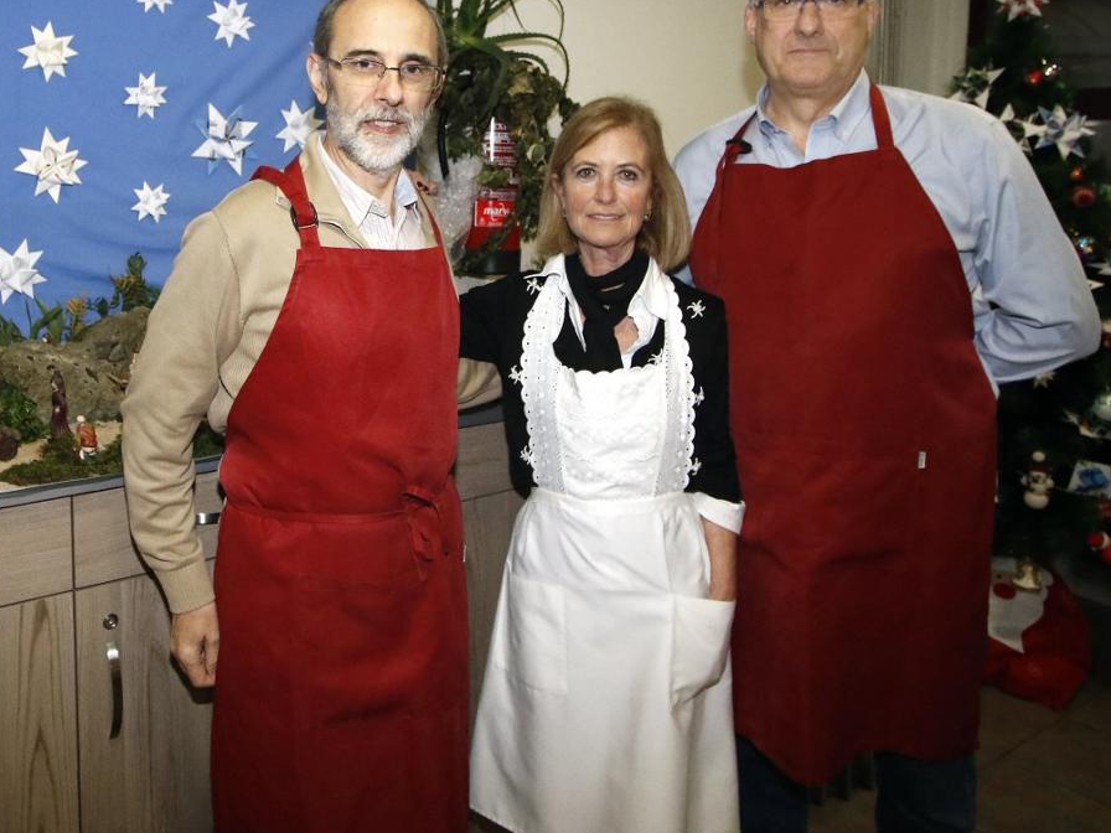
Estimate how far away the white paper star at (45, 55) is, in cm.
214.6
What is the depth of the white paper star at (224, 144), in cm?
239.6
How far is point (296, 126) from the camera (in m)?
2.49
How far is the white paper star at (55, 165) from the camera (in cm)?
217.6
